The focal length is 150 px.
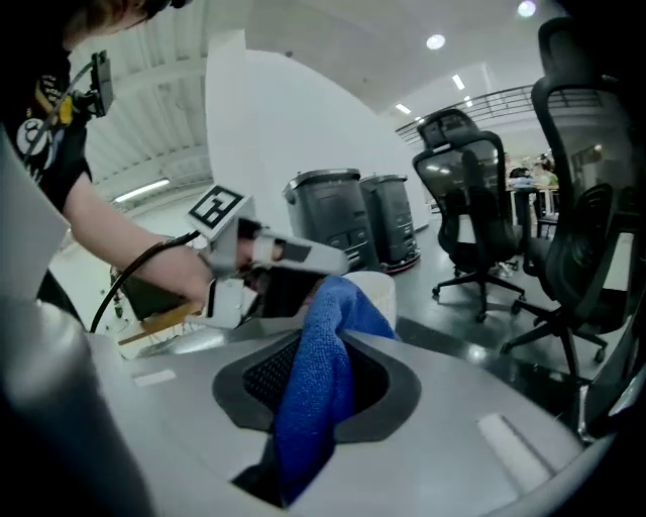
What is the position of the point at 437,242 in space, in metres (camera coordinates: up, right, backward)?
(0.203, 1.758, -2.006)

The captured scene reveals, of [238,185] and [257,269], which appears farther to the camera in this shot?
[238,185]

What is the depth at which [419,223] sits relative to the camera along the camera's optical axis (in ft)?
9.44

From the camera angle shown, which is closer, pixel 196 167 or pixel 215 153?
pixel 215 153

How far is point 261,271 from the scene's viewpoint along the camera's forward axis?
0.17m

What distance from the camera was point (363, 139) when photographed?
200.0 cm

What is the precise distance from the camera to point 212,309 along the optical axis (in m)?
0.13

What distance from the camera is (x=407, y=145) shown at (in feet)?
8.79

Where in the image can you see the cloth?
(314, 394)

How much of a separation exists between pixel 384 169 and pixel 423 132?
1893 millimetres

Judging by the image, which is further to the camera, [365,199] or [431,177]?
[365,199]

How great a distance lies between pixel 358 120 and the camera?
196.4 cm

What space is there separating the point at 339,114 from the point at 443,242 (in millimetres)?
2303

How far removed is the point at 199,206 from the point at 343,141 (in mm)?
2295

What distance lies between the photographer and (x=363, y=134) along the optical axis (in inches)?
78.86

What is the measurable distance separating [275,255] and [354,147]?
240.5cm

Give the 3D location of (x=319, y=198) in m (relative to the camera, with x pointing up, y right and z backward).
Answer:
(0.366, -0.021, -0.930)

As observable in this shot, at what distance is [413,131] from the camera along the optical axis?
12.157 ft
